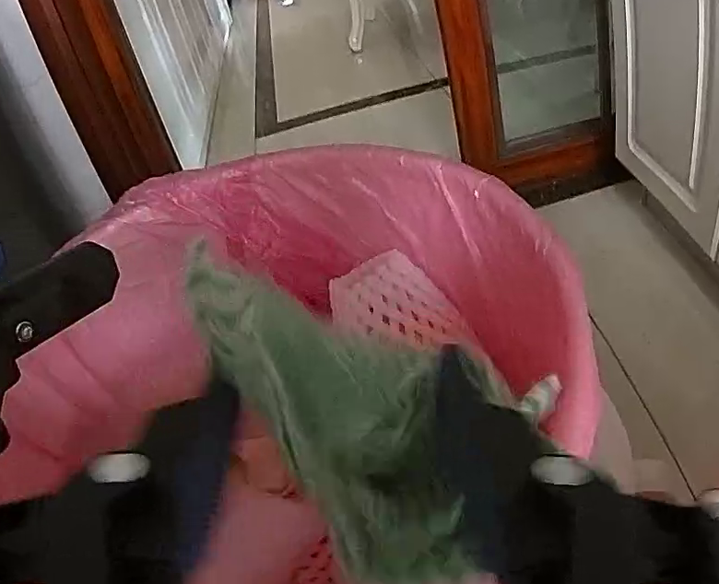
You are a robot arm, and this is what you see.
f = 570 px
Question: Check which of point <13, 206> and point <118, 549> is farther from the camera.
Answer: It would be point <13, 206>.

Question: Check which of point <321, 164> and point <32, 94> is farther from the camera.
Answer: It would be point <32, 94>.

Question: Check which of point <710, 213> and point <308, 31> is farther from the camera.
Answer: It would be point <308, 31>.

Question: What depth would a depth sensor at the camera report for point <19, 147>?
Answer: It's 34.5 inches away.

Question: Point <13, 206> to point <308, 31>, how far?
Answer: Approximately 85.6 inches.

